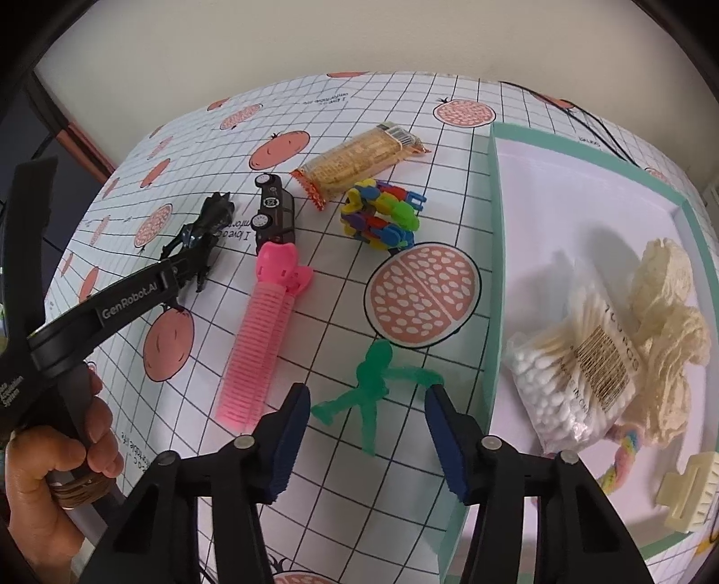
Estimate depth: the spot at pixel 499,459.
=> 66mm from the camera.
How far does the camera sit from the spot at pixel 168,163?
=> It's roughly 317mm from the lens.
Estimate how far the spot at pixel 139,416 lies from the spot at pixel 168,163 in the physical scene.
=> Best guess: 393mm.
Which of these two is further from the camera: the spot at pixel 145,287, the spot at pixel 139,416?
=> That would be the spot at pixel 139,416.
